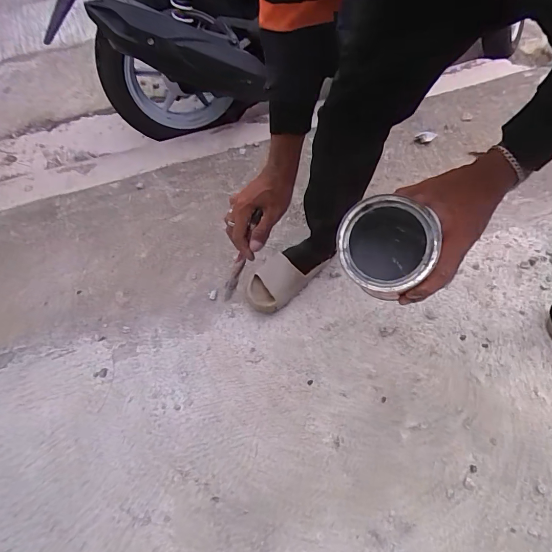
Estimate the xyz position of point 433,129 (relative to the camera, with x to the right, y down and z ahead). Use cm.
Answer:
(53.5, -49.7, 126.9)

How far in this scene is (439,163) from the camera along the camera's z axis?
122.1cm

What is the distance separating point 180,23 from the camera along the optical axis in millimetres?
1002

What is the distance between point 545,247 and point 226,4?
1.17 m

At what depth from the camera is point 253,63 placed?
44.14 inches

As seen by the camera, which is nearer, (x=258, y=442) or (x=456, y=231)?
(x=456, y=231)

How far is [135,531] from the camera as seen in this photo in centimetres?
74.9

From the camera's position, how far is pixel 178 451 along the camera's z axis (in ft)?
2.68

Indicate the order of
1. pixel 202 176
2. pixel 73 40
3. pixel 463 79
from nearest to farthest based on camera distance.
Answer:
pixel 202 176
pixel 463 79
pixel 73 40

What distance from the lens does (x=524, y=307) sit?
966 mm

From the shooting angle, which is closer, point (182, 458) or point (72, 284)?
point (182, 458)

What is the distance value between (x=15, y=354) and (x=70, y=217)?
1.363ft

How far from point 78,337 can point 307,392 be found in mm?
608

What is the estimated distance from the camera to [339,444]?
81.4 cm

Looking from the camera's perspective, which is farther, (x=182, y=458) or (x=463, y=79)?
(x=463, y=79)

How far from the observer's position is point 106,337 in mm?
969

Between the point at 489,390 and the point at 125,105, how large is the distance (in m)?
1.33

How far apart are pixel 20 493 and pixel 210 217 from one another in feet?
2.61

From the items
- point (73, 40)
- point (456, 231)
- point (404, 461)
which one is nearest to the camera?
point (456, 231)

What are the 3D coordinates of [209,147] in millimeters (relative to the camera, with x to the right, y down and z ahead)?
(-220, -427, 1239)

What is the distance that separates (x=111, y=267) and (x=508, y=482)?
108.7 centimetres

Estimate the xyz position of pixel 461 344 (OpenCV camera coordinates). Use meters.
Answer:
(0.454, 0.167, 0.913)

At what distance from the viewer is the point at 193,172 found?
3.924 feet
